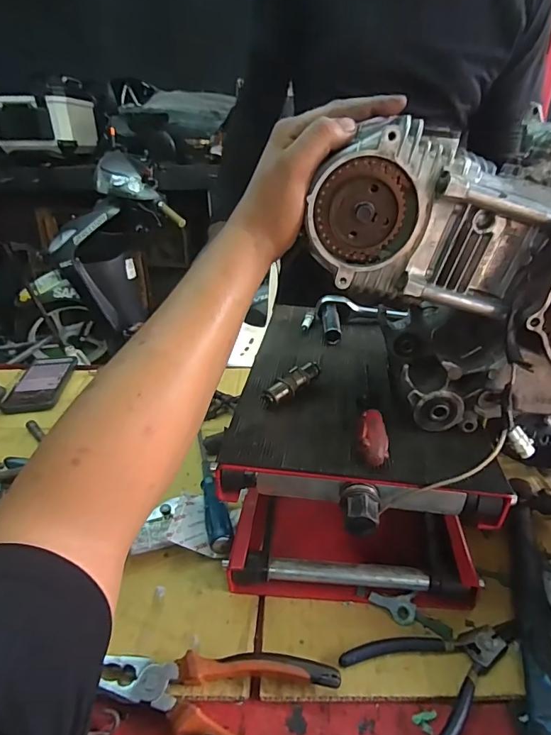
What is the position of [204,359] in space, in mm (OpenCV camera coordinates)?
(-50, -5, 307)

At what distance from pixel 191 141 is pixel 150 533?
78.55 inches

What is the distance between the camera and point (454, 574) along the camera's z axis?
0.375 metres

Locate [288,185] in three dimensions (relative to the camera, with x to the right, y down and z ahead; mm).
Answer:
(10, -130, 315)

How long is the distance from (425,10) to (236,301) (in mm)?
603

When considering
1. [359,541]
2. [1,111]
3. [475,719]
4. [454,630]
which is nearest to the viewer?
[475,719]

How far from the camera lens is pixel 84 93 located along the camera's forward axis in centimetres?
229.3

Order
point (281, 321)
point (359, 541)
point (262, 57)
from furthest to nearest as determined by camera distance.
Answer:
point (262, 57) > point (281, 321) > point (359, 541)

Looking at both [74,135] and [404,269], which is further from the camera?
[74,135]

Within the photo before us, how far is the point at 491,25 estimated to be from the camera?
2.128 ft

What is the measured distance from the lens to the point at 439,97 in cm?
67.2

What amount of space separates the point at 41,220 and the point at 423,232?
2.478 meters

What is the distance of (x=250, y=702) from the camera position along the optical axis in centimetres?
33.3

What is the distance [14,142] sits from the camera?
2.189 m

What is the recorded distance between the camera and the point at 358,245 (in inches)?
13.54

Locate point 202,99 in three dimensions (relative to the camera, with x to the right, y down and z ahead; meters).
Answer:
(-0.329, -1.216, 2.022)

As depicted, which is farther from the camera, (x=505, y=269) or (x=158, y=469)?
(x=505, y=269)

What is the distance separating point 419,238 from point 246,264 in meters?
0.132

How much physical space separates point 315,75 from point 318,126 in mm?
482

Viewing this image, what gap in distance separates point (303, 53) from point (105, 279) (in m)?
1.550

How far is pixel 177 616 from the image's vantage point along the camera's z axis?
39.2 cm

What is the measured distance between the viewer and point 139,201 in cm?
178.8

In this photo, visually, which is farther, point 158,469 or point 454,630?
point 454,630
